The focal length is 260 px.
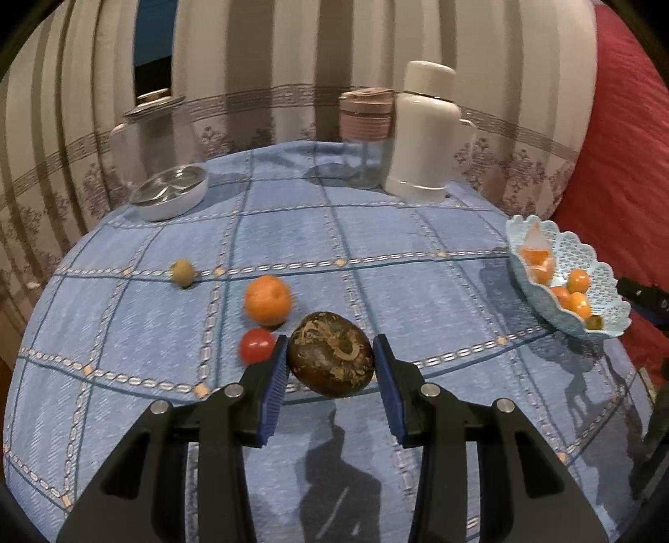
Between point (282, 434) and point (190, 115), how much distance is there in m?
0.570

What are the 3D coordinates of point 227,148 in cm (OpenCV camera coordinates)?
(-24.2, -29.5, 51.2)

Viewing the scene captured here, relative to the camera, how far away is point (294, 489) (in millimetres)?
111

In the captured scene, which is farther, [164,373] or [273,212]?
[273,212]

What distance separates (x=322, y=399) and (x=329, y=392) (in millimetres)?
64

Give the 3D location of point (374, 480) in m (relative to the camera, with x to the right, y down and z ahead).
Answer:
(0.026, 0.124, 0.117)

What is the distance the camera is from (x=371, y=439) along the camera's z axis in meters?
0.139

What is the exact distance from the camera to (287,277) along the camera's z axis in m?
0.250

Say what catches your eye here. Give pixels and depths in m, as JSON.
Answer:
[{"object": "dark brown fruit", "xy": [330, 354], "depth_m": 0.107}, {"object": "counter", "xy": [418, 301], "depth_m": 0.233}]

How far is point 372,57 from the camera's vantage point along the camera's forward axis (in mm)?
395

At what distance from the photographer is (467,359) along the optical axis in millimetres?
183

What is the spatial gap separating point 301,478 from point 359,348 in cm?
9.2

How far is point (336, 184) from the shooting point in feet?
1.437

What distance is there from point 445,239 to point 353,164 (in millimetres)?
230

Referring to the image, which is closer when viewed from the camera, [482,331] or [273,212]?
[482,331]

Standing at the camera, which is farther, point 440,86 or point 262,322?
point 440,86

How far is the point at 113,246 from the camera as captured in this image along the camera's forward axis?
0.267 metres

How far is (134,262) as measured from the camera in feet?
0.818
